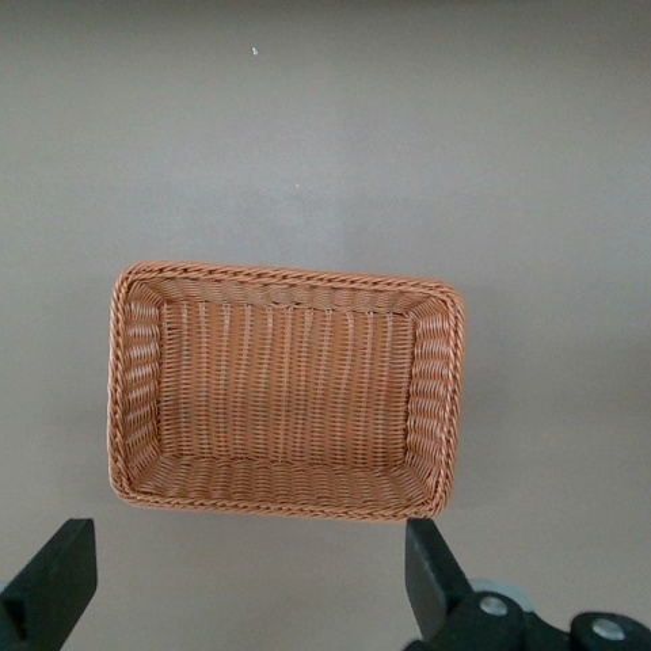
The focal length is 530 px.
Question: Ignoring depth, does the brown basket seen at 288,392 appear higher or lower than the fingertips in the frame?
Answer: higher

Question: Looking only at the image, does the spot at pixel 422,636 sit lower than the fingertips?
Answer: yes

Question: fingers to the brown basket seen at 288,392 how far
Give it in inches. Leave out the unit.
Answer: 15.9

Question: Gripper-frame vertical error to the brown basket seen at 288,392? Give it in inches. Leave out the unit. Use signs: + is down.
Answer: 1.5

